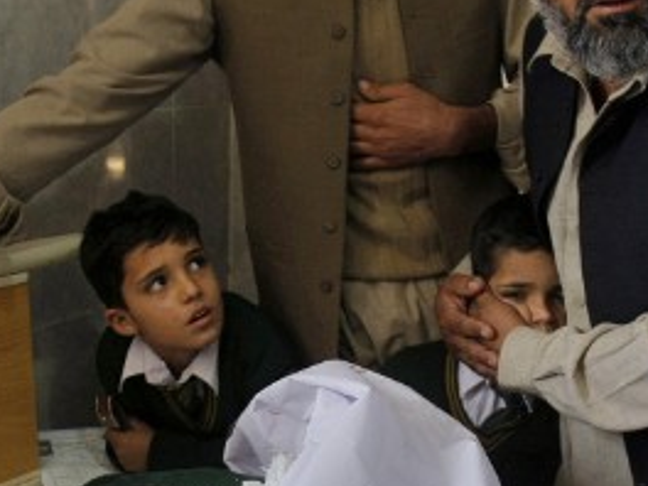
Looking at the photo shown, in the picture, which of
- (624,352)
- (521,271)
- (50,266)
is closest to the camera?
(624,352)

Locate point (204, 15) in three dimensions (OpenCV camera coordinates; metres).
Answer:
(-0.21, -0.39, 1.71)

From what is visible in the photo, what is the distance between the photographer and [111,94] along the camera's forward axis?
65.0 inches

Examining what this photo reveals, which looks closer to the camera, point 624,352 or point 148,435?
point 624,352

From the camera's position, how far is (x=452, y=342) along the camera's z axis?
1.56 metres

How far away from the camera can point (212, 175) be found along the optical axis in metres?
2.42

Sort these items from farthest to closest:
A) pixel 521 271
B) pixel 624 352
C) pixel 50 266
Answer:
pixel 50 266, pixel 521 271, pixel 624 352

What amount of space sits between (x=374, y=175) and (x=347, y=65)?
20cm

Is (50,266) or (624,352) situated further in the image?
(50,266)

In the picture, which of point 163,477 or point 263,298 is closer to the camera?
point 163,477

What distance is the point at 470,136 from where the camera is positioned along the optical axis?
68.6 inches

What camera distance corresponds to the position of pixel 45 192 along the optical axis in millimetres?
1911

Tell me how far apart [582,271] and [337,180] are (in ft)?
1.74

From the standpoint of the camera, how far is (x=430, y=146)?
1721mm

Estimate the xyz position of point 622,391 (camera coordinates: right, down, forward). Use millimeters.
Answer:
(370, 186, 1236)

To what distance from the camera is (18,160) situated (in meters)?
1.55

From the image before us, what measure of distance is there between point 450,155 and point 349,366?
0.52 m

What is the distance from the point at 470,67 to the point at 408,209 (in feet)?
0.91

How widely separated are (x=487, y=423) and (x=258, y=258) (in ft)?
1.73

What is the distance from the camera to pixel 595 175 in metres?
1.30

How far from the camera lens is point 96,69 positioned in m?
1.64

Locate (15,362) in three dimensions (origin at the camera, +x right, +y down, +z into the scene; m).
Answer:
(-0.55, 0.21, 1.69)

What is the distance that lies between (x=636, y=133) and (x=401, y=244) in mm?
609
